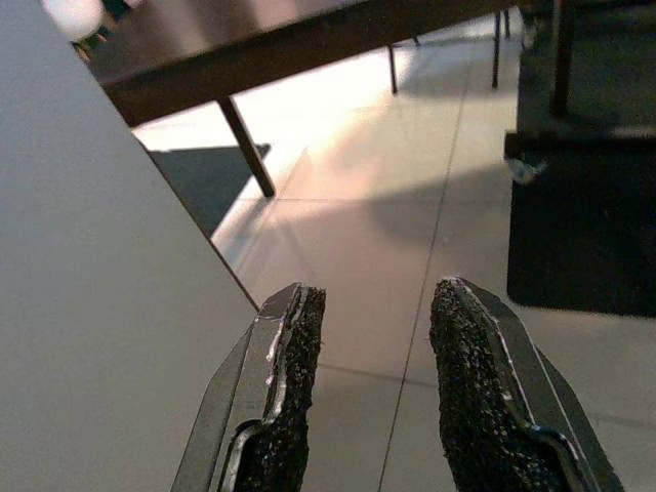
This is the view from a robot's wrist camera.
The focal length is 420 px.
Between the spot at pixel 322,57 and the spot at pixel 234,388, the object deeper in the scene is the spot at pixel 322,57.
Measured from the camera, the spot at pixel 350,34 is 20.7 inches away.
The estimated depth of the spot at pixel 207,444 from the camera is 2.5 inches.
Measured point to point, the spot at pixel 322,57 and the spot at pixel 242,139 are 28.0 inches apart.
